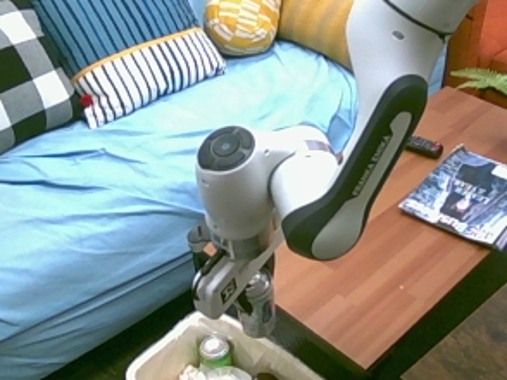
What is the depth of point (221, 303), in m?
0.920
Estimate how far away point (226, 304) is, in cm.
93.5
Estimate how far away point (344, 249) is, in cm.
81.6
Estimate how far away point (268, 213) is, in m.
0.883
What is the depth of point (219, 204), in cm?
82.0
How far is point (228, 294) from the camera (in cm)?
92.8
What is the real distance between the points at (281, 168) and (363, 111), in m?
0.143
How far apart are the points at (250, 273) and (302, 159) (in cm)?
21.9
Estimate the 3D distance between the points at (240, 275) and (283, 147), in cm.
21.1
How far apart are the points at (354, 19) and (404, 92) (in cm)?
10.1
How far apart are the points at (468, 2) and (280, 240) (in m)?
0.454
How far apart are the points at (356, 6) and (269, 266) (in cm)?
44.1
